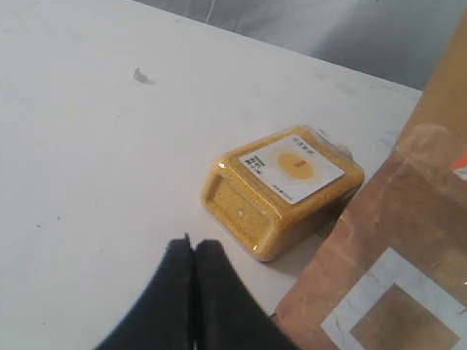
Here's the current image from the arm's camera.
How far away is the pouch seen at <405, 294> from the hand's fingertips? Answer in a sentence.
Answer:
The pouch seen at <405, 294> is located 7.2 inches from the end effector's fingertips.
Estimate how far the bottle seen at <282, 188> sits to the left or right of the gripper tips. Answer in a sentence.
Answer:
The sideways correction needed to align the end effector with the bottle seen at <282, 188> is 2.8 inches to the right.
What's the approach-axis offset to the bottle seen at <282, 188> from the fingertips? Answer in a sentence.
Answer:
The approach depth from the fingertips to the bottle seen at <282, 188> is about 9.3 inches.
